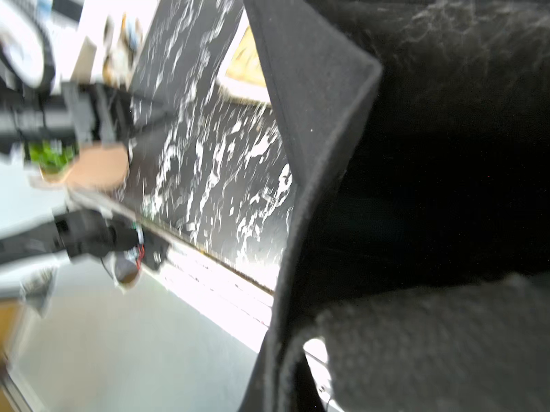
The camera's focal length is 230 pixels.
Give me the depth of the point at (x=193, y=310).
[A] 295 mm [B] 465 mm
B

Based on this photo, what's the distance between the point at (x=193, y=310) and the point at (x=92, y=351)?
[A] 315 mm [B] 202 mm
A

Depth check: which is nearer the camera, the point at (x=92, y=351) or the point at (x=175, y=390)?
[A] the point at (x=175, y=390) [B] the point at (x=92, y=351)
A

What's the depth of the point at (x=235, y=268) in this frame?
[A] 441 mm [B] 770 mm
A

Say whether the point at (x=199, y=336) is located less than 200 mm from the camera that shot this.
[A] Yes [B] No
B

